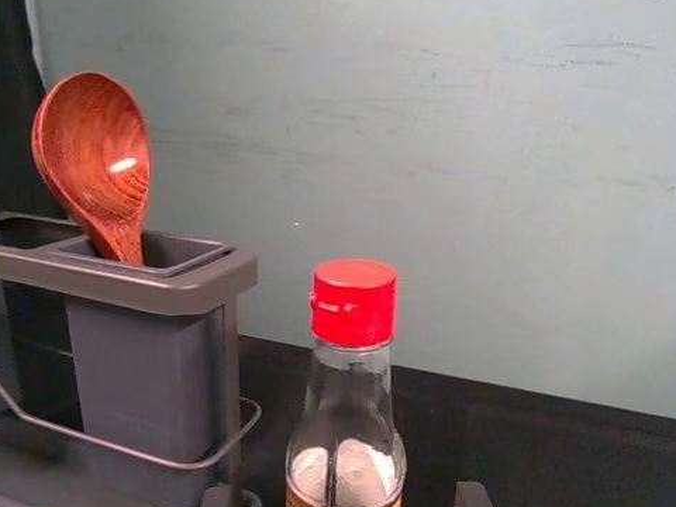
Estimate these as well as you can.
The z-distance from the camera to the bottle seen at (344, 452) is 19.9 centimeters.
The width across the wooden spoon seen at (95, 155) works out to 5.2 centimeters.
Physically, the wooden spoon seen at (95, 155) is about 7.6 centimeters in length.
